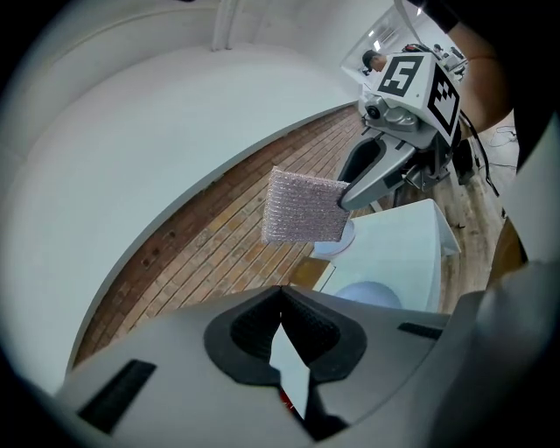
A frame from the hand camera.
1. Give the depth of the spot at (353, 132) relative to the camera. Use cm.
~139.7 cm
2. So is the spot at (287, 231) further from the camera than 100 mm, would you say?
yes
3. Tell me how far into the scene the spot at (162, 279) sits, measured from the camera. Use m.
~0.466 m
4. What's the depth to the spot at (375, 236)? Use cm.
~48.4 cm
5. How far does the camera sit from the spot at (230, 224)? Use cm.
~63.8 cm
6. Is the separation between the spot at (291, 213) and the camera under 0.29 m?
yes
